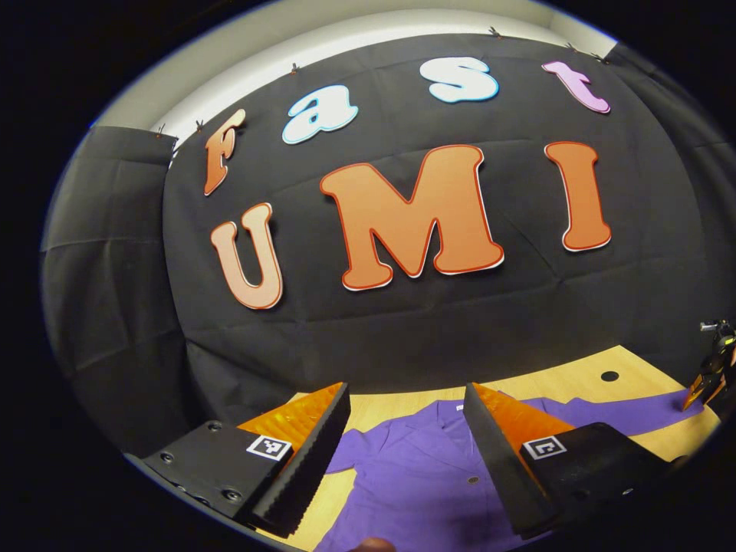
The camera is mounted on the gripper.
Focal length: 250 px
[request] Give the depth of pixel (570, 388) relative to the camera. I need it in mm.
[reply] 419 millimeters.
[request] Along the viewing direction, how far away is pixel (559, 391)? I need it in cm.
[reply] 43.2 centimeters.
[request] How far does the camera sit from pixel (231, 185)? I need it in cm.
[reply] 69.9 centimeters.
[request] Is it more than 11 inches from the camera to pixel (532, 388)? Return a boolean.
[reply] True
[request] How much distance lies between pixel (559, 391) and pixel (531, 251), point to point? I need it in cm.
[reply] 43.8 centimeters.
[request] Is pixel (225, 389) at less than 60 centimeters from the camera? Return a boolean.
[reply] False
